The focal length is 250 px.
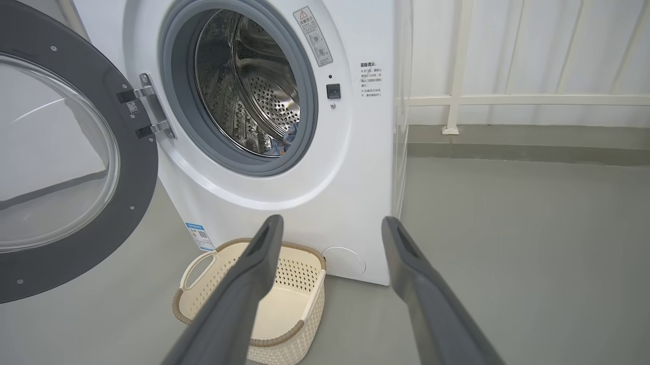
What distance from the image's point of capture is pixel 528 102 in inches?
39.13

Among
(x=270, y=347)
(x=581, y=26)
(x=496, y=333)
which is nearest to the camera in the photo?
(x=270, y=347)

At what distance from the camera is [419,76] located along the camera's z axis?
1.079 metres

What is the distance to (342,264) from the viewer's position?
1.815ft

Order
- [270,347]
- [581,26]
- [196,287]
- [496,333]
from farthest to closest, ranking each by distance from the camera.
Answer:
[581,26], [196,287], [496,333], [270,347]

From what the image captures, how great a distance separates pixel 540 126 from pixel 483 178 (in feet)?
1.476

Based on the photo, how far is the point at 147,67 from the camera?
0.463m

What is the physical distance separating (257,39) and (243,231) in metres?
0.517

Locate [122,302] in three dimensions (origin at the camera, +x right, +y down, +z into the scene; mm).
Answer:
(-525, 313, 621)

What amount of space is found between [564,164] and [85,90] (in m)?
1.447

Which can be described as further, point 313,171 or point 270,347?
point 313,171

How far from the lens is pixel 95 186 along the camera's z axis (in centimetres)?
42.7

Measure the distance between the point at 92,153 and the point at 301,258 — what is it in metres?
0.430

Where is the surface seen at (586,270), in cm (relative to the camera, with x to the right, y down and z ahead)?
(58.8, 20.1, 53.2)

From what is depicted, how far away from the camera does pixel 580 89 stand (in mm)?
930

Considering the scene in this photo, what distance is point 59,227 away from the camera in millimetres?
393

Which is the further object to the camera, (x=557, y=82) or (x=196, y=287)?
(x=557, y=82)

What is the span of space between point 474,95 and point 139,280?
138.3 cm

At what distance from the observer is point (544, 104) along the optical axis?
3.257 feet

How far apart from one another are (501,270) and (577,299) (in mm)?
139

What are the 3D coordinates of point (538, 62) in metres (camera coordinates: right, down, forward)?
(0.829, -0.465, 0.932)

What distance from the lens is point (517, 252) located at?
0.607 meters

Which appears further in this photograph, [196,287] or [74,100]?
[196,287]
